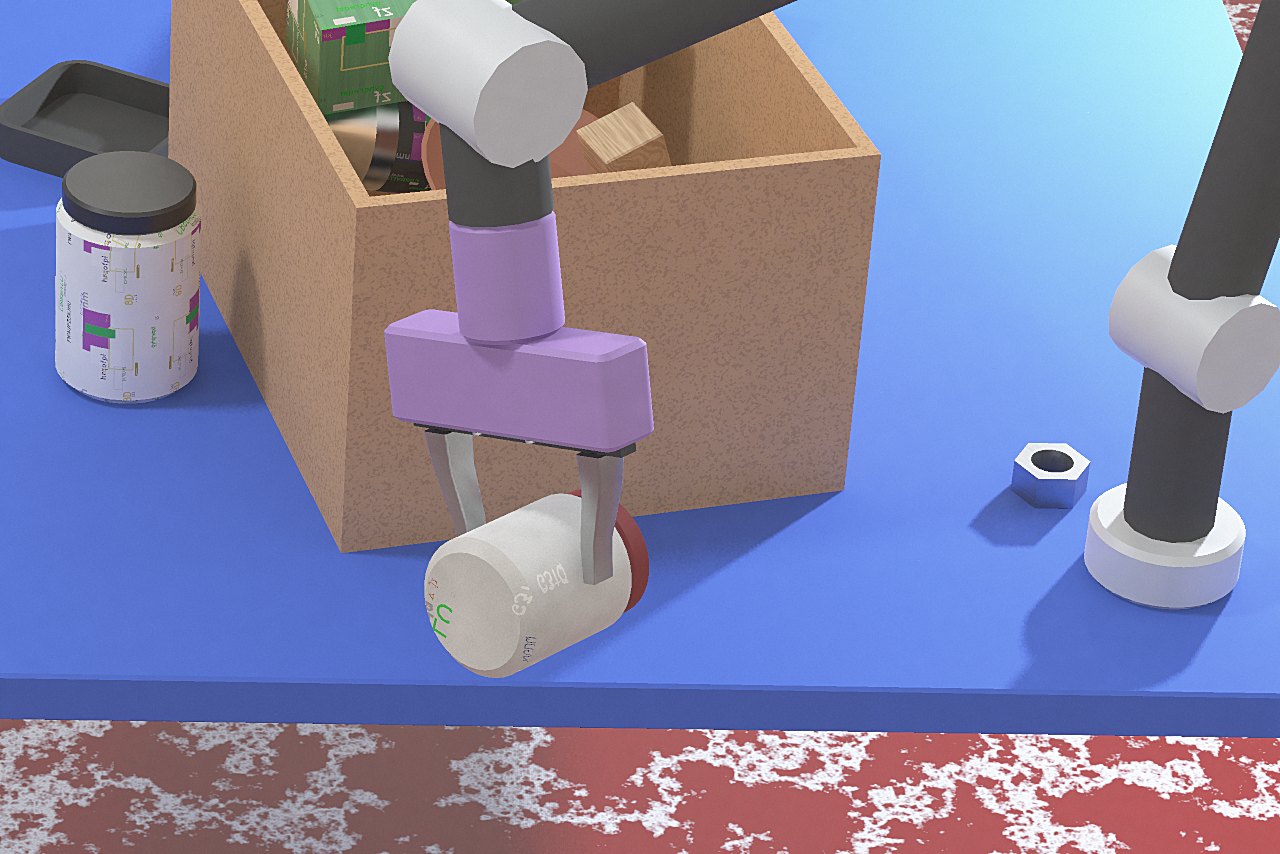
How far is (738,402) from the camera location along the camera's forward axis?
267.5 centimetres

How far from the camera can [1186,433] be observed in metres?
2.608

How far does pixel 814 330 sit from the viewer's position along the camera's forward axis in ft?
8.747

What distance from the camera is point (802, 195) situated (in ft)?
8.579

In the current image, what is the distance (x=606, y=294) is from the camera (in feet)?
8.554

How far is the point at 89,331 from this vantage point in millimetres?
2730

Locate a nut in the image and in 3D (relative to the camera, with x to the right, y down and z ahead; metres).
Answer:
(1050, 475), at (0.235, 0.028, 2.724)

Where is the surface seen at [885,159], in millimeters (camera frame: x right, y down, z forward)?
(159, -173, 3076)

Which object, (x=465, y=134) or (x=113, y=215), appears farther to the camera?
(x=113, y=215)

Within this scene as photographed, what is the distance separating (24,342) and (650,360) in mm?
406

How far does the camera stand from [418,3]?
7.529 ft

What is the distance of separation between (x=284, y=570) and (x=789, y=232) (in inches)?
13.20

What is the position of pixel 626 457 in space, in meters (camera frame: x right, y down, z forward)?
(-0.008, 0.017, 2.670)

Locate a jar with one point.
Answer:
(127, 277)

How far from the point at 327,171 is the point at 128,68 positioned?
0.568m

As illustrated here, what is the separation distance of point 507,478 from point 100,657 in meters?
0.259

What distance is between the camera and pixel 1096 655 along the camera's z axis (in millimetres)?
2608

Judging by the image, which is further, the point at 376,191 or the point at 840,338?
the point at 376,191
